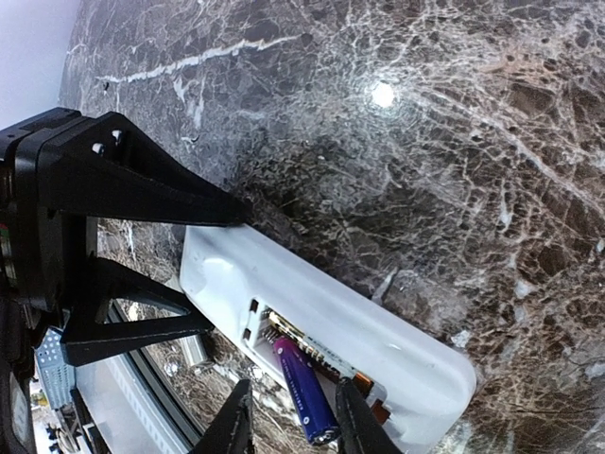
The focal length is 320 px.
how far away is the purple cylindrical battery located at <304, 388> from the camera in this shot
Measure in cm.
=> 9.2 centimeters
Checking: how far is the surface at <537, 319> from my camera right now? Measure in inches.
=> 2.8 inches
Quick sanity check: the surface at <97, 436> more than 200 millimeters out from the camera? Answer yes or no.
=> Yes
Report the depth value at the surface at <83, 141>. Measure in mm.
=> 89 millimeters
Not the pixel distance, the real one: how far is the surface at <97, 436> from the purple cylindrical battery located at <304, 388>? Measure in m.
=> 0.718 meters
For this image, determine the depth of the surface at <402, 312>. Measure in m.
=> 0.099 meters
